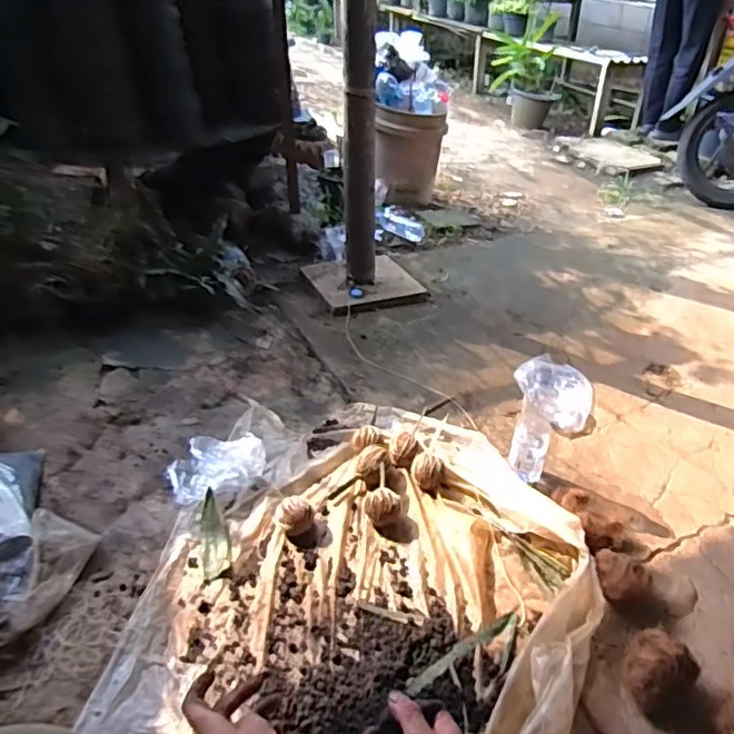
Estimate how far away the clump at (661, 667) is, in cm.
86.0
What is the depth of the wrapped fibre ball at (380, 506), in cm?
109.0
